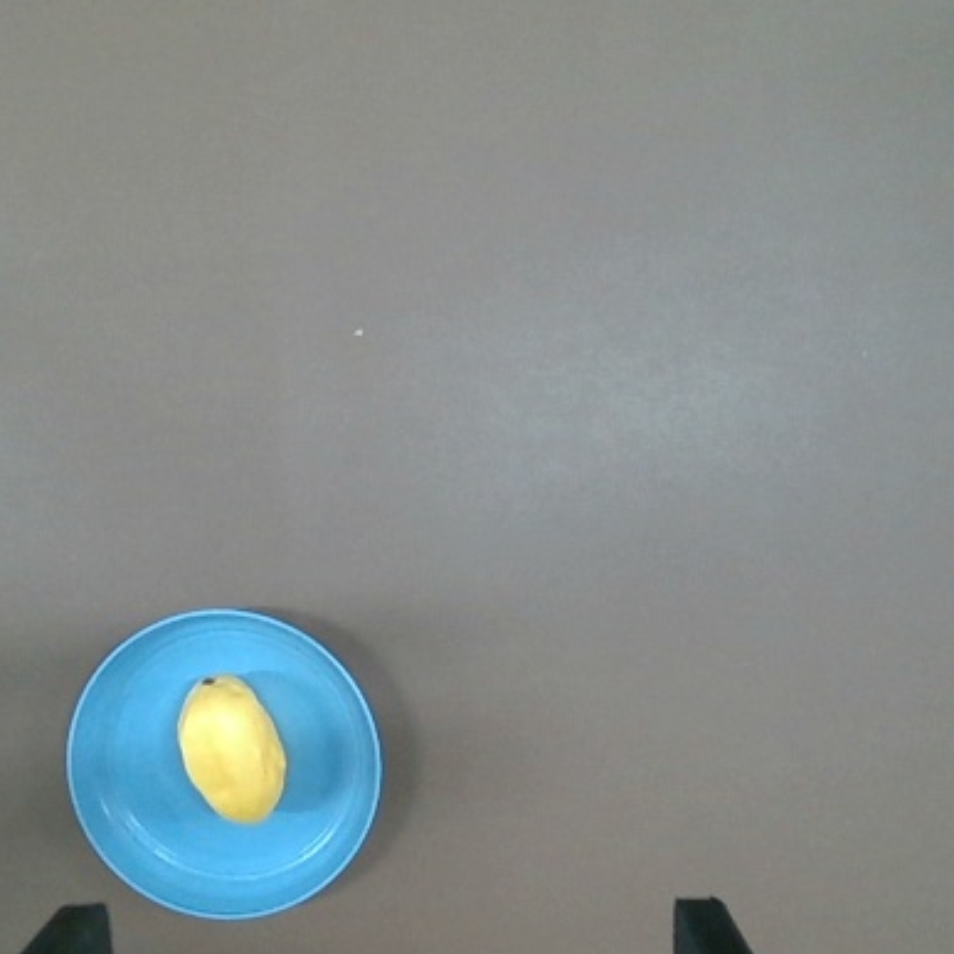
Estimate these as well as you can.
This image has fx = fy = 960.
Operator: Which is the smaller object in reality, the potato or the blue plate at (131, 814)?
a. the potato b. the blue plate
Robot: a. the potato
Operator: Looking through the camera, how would the blue plate at (131, 814) have to move, left/right, up/down and forward/back, to end up at the potato at (232, 748)?
a. 0.08 m left; 0.05 m up; 0.06 m back b. 0.08 m right; 0.05 m up; 0.06 m back c. 0.08 m right; 0.05 m down; 0.06 m back d. 0.08 m left; 0.05 m down; 0.06 m back
Robot: b. 0.08 m right; 0.05 m up; 0.06 m back
